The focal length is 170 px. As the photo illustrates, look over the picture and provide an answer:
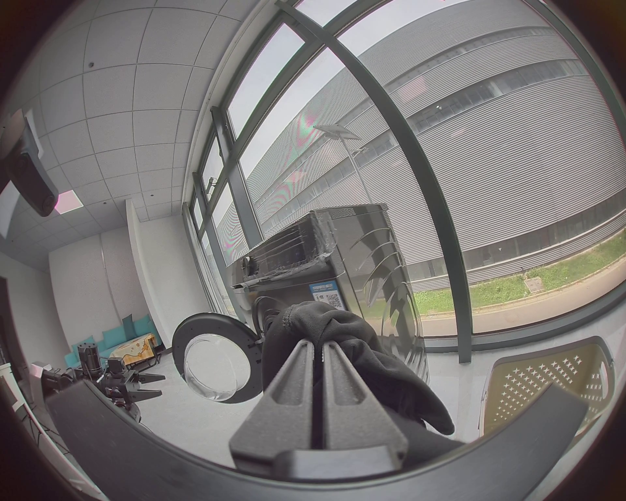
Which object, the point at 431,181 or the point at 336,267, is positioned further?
the point at 431,181

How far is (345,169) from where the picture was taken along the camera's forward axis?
2.983 ft

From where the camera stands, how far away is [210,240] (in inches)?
105.54

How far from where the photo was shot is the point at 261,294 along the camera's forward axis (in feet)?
1.652

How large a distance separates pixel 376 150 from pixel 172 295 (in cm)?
446.8

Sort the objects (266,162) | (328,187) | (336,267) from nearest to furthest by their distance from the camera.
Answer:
1. (336,267)
2. (328,187)
3. (266,162)

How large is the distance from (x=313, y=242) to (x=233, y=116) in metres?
2.232

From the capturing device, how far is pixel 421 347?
0.515 m

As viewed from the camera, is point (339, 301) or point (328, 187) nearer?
point (339, 301)

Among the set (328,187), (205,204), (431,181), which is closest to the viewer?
(431,181)

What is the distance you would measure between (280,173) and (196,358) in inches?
52.69

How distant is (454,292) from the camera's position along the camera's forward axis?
1.865 feet

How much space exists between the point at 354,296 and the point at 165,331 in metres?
4.395

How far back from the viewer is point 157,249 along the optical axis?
3.112 m

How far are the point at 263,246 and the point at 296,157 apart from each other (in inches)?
38.37

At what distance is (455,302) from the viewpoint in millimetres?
572

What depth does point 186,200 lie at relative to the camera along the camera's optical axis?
10.969ft

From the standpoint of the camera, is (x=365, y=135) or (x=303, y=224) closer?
(x=303, y=224)

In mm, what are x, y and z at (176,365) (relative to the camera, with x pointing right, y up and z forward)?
(-629, -531, 545)

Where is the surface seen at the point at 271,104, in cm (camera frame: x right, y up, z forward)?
(-35.2, 123.2, 112.9)

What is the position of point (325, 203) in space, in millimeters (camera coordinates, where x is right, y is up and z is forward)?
(78, 306, 1075)

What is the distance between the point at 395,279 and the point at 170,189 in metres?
4.077

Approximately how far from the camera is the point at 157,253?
3093mm
